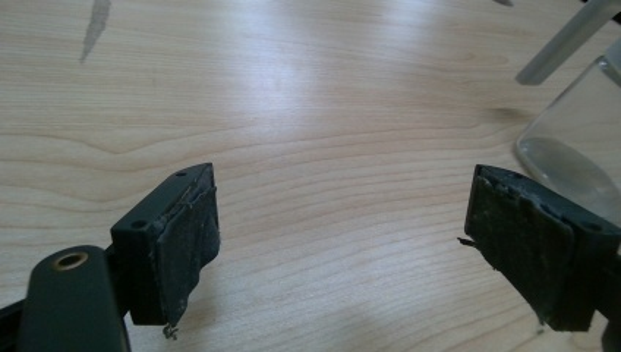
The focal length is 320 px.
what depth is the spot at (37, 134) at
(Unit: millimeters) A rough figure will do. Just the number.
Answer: 134
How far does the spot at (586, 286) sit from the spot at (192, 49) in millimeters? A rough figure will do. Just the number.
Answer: 211
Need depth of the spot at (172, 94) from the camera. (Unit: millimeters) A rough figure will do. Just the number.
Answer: 168
